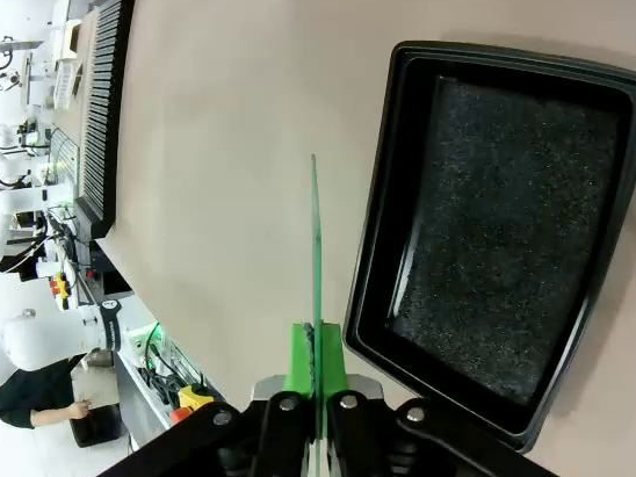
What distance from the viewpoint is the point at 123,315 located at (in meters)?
0.90

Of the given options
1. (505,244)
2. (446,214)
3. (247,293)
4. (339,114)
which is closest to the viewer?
(505,244)

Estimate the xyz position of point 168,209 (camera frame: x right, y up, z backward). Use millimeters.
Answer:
(-194, 38, -520)

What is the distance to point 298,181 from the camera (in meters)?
0.33

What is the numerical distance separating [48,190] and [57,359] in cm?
119.5

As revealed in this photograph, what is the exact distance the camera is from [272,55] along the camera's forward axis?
338mm

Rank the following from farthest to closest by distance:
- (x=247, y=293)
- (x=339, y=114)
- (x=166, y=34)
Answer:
(x=166, y=34)
(x=247, y=293)
(x=339, y=114)

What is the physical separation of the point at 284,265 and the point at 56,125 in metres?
2.42

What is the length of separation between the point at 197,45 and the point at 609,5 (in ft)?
1.36

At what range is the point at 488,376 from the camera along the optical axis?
0.701ft

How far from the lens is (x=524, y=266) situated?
196 millimetres

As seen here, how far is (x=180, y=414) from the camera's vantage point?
74.3 centimetres

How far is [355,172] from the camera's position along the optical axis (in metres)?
0.29

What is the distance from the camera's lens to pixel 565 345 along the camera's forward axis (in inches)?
6.82

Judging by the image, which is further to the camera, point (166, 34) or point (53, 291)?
point (53, 291)

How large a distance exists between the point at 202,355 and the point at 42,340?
0.52 m

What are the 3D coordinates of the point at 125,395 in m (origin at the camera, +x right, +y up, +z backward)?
(-0.605, -0.500, -1.163)

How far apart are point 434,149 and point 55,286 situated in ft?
7.57

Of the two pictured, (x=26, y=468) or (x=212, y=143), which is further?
(x=26, y=468)

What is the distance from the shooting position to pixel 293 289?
0.35 m

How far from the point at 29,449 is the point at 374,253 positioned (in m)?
3.48

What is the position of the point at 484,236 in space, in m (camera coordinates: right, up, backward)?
(0.089, 0.001, -0.210)

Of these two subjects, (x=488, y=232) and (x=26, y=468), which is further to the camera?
(x=26, y=468)
